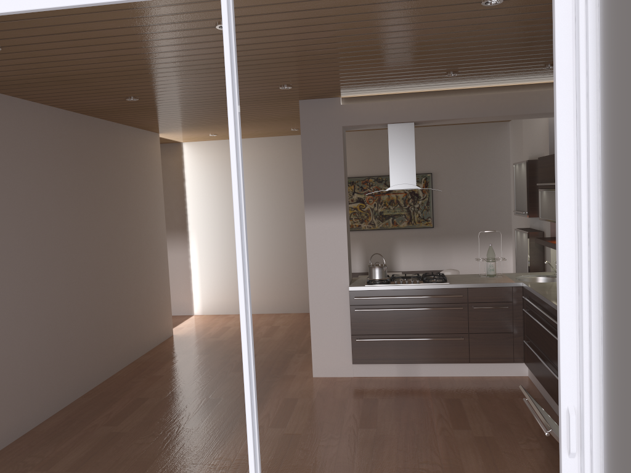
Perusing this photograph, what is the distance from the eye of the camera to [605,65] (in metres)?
1.64

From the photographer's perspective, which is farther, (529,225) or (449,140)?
(449,140)

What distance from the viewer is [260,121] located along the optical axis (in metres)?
6.53

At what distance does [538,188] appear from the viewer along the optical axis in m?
5.67

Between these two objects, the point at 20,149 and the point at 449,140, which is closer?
the point at 20,149

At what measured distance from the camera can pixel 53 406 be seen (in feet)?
15.6

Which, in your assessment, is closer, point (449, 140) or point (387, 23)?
point (387, 23)

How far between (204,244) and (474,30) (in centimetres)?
609

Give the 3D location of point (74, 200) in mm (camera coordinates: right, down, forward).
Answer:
(-2291, -343, 5203)

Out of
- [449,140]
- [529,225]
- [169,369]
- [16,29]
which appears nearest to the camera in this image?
[16,29]

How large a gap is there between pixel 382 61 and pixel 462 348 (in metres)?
2.77

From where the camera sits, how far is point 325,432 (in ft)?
13.6

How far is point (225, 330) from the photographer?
751 centimetres

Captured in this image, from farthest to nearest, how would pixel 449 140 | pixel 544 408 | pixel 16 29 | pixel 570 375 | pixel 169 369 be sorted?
pixel 449 140, pixel 169 369, pixel 544 408, pixel 16 29, pixel 570 375

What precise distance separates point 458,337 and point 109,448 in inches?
123

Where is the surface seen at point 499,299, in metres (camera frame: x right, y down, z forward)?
(1.69, 0.58, 5.03)

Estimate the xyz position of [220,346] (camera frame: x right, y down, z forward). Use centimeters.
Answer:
(-116, 135, 670)

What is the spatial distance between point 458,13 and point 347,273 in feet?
9.48

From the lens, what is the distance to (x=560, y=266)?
175 centimetres

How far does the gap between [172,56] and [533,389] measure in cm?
398

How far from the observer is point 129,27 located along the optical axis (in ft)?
9.23

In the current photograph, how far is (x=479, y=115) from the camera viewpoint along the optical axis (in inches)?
197

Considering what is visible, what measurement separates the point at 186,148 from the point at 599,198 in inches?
292
